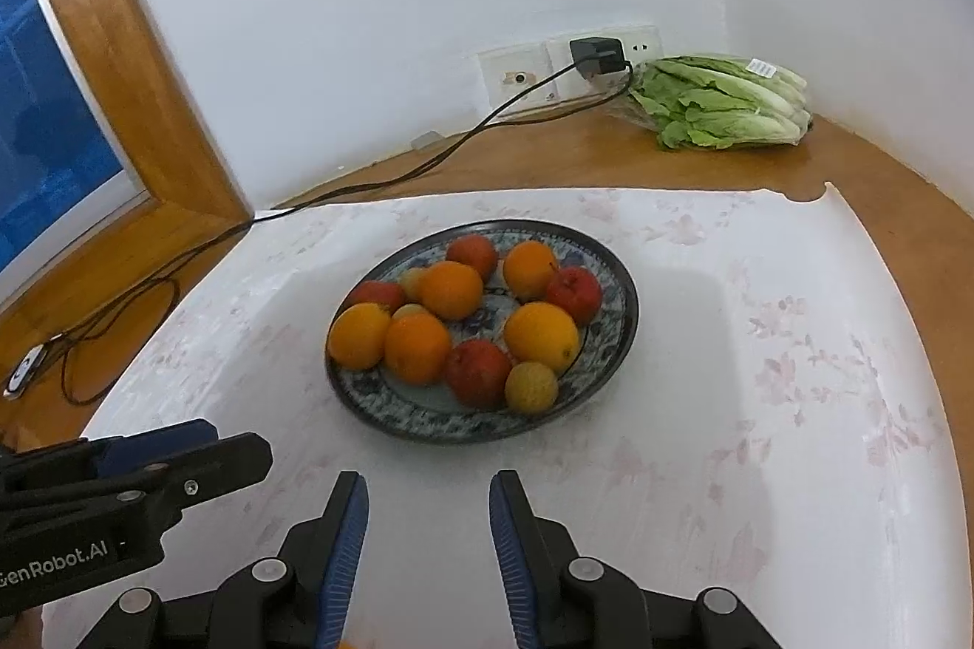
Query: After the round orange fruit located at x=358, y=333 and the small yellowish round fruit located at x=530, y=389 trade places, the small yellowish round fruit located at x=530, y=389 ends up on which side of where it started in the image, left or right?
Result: left
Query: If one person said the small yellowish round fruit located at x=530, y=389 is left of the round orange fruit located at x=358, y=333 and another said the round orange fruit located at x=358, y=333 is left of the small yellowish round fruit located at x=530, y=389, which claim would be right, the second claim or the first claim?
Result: the second claim
